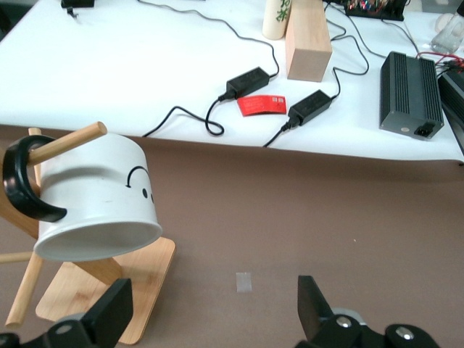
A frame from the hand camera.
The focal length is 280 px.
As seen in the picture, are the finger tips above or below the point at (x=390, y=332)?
Above.
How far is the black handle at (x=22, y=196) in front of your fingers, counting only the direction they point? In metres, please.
Roughly 0.017 metres.
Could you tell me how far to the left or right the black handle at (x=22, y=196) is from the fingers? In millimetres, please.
Left: 125 millimetres.
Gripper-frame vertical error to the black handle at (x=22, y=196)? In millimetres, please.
Up: 49 millimetres.
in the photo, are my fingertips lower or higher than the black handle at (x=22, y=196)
Lower.
